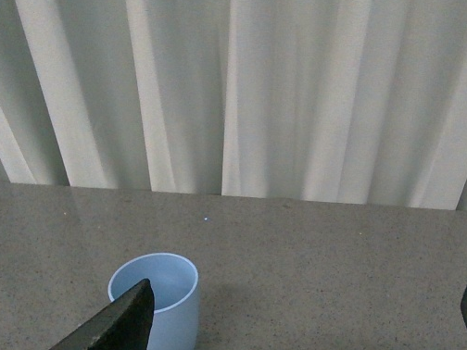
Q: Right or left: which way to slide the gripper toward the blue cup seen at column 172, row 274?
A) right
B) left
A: B)
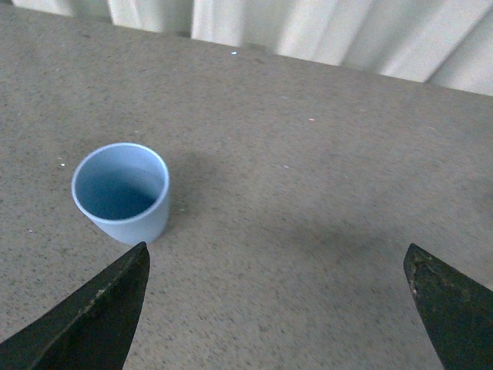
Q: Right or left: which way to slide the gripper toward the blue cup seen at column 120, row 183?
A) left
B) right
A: A)
